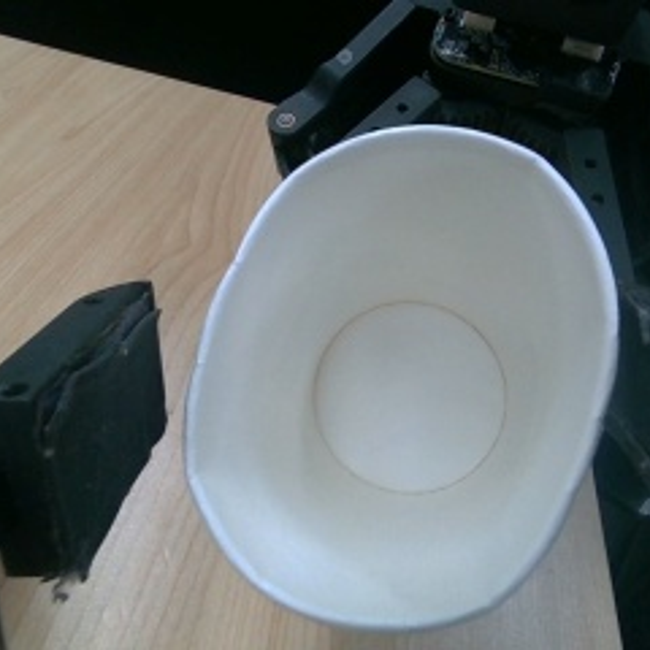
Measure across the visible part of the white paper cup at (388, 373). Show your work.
True size ≈ 6.5 cm
Edge pixels: (208, 323), (596, 431)
Apparent size = √((596 − 208)² + (431 − 323)²) = 403 px
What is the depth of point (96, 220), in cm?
32.8
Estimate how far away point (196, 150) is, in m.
0.40
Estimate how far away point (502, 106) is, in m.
0.16
